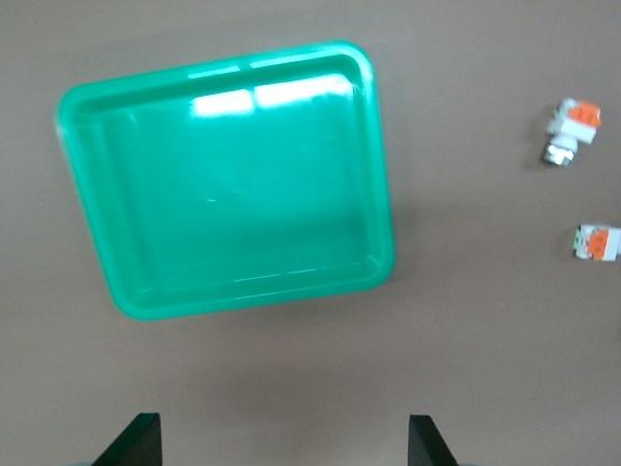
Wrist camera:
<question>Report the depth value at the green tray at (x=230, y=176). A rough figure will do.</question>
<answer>Roughly 48 centimeters</answer>
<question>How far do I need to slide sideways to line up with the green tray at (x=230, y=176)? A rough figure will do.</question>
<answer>8 centimeters left</answer>
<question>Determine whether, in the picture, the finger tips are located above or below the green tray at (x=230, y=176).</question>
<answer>Below</answer>
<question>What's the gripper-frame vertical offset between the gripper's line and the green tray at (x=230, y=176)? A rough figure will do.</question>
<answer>14 centimeters up</answer>
